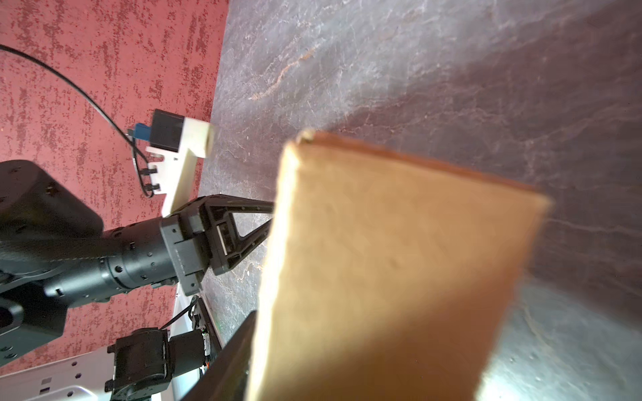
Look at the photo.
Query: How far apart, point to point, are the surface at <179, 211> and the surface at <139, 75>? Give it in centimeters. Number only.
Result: 49.5
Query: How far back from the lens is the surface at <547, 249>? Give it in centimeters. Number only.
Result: 11.5
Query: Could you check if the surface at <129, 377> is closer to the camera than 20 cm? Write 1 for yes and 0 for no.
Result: 0
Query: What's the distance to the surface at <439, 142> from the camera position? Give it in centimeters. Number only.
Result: 15.8
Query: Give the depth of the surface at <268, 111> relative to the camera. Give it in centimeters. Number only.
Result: 34.3
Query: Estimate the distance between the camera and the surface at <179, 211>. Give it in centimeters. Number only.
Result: 19.3
